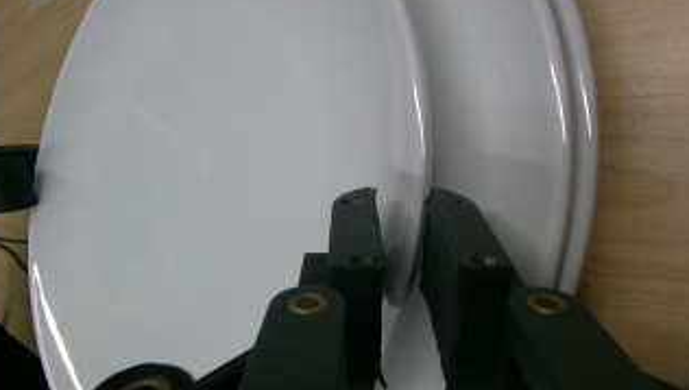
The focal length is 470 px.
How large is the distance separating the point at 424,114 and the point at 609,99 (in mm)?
43

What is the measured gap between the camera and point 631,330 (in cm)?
9.5

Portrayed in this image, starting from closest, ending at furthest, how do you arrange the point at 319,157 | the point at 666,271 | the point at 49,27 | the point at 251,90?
1. the point at 666,271
2. the point at 319,157
3. the point at 251,90
4. the point at 49,27

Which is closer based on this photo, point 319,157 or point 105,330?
point 319,157

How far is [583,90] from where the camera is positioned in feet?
0.281

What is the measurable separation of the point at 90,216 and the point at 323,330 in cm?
19.8

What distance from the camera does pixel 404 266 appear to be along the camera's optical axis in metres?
0.093

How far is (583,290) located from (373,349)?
0.169 feet

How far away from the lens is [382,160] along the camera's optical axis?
115mm

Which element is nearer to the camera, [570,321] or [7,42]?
[570,321]

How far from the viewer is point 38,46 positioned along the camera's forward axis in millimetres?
391

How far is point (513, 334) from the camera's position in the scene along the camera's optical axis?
64 mm

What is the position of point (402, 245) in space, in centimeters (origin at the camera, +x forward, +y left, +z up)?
(9.4, -1.2, -1.0)

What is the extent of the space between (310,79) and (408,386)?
0.322 feet

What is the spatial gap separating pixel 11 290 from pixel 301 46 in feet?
1.200

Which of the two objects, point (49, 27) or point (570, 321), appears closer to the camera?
point (570, 321)

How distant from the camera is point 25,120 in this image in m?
0.393

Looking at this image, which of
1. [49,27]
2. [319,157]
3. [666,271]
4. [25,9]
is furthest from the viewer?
[25,9]

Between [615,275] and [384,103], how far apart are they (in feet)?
0.213

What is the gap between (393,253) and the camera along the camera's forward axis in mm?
95

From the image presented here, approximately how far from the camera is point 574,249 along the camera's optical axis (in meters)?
0.088

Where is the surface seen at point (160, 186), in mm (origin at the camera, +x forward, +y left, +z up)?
(206, 79, 4)

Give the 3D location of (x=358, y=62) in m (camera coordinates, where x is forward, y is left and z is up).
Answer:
(0.129, -0.004, 0.036)
